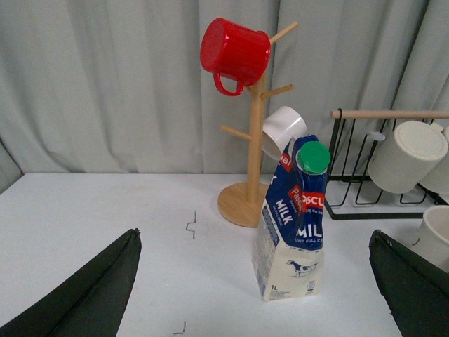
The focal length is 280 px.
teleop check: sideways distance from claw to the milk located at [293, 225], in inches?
2.5 in to the right
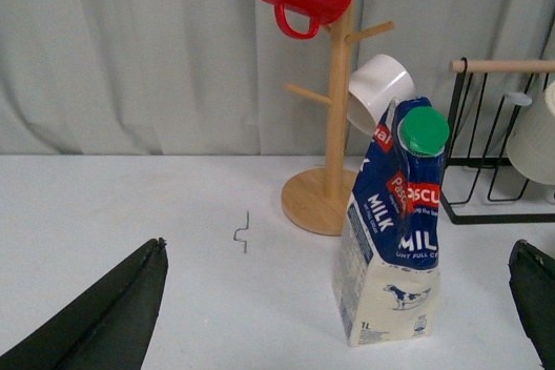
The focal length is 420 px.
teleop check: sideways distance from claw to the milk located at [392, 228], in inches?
2.5 in to the right
